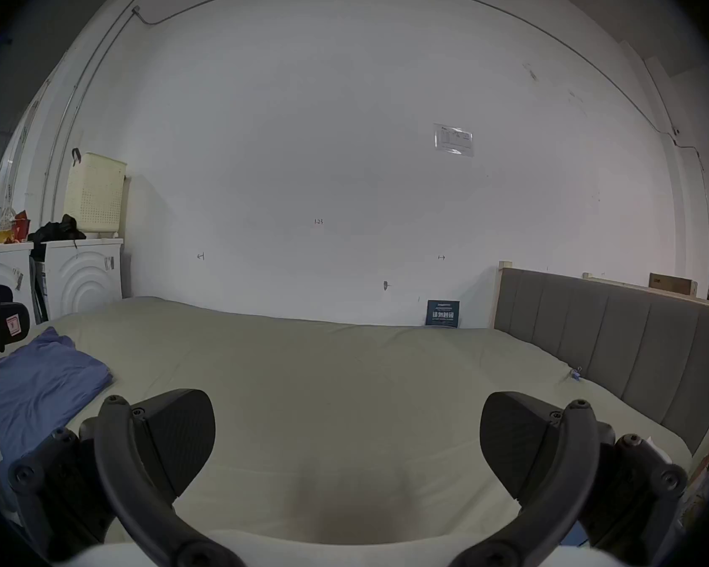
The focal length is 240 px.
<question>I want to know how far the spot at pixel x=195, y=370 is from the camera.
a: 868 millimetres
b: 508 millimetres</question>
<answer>b: 508 millimetres</answer>
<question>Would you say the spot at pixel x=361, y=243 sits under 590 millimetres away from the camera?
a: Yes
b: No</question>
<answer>b: No</answer>
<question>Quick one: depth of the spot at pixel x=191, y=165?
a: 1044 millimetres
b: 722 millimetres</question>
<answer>a: 1044 millimetres</answer>
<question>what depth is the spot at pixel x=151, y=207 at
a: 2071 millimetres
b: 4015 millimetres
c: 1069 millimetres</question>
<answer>c: 1069 millimetres</answer>
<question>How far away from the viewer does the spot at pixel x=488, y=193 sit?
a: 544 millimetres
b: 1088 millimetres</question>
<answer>b: 1088 millimetres</answer>
